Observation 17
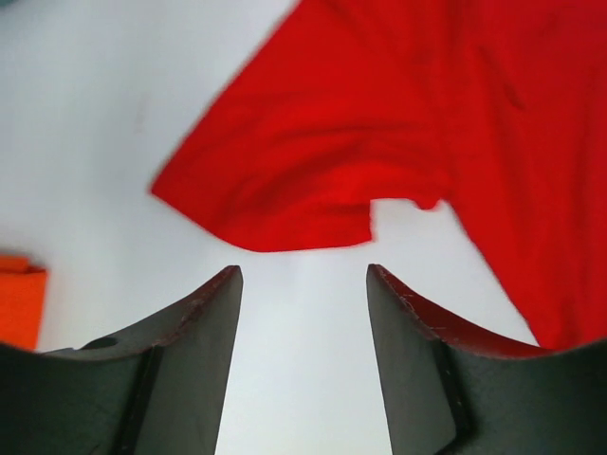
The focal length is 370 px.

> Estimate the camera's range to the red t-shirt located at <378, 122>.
10.7 inches.
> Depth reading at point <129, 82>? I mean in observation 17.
8.8 inches.
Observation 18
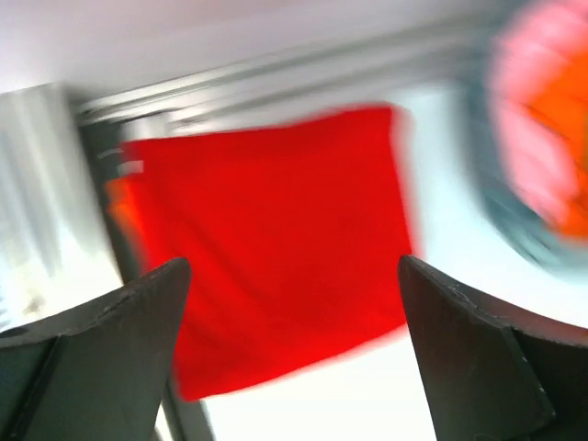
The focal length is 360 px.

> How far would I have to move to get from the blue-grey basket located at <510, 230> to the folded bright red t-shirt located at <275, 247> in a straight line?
8.6 inches.
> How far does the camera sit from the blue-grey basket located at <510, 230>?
13.0 inches.
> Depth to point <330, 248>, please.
13.5 inches.
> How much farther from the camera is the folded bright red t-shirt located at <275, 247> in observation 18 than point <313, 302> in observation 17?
2.6 inches.
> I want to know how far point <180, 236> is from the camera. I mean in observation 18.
12.7 inches.
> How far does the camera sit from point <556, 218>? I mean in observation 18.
13.2 inches.
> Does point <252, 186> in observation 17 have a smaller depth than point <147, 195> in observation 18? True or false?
True.
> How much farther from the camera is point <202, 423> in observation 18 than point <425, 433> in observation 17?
10.8 inches.
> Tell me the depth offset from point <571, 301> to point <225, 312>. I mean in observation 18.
-3.1 inches.
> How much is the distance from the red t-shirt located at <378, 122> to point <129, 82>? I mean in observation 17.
6.6 inches.
